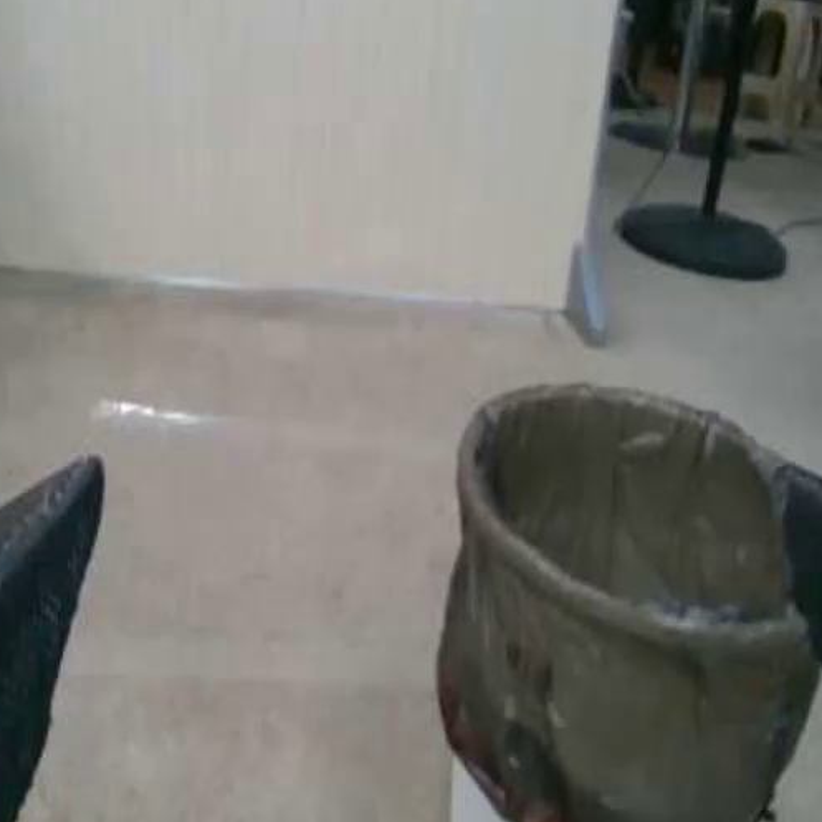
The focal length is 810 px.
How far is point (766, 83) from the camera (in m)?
3.308
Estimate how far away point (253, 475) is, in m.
1.012
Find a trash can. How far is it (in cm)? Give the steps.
Position in the image: (621, 680)
Edge pixels: (438, 670), (808, 709)
Size in pixels = √((808 - 438)² + (709 - 670)²) = 372 px
True size ≈ 22.0 cm
Distance from the camera = focal length × true size / size in pixels = 810 × 22.0 / 372 = 47.9 cm
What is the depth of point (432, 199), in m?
1.437
